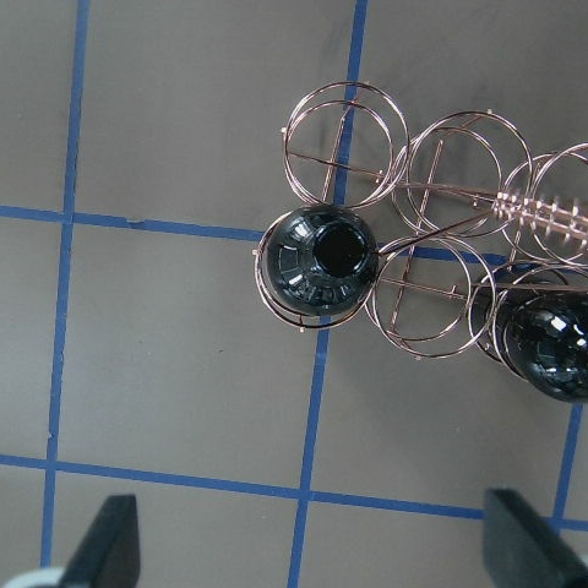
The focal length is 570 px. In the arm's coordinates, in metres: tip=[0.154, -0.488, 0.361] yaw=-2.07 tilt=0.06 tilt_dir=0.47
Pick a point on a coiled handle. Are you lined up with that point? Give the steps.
Coiled handle: pixel (576, 222)
Spot straight below the gripper: (300, 335)
Offset right in the picture ~ 0.091 m
Offset up in the picture ~ 0.080 m
Picture right, in the arm's axes = (cos(yaw), sin(yaw)) = (cos(-2.07), sin(-2.07)) = (-0.479, -0.878)
Picture up, in the arm's axes = (-sin(yaw), cos(yaw)) = (0.878, -0.479)
Move = offset right * picture right + offset up * picture up = 0.091 * (-0.479, -0.878) + 0.080 * (0.878, -0.479) = (0.027, -0.118) m
Target = tip + move = (0.154, -0.488) + (0.027, -0.118) = (0.181, -0.606) m
Length of the move = sqrt(0.027**2 + (-0.118)**2) = 0.121 m
Lined up (within 0.02 m)? 0.121 >= 0.02, so no
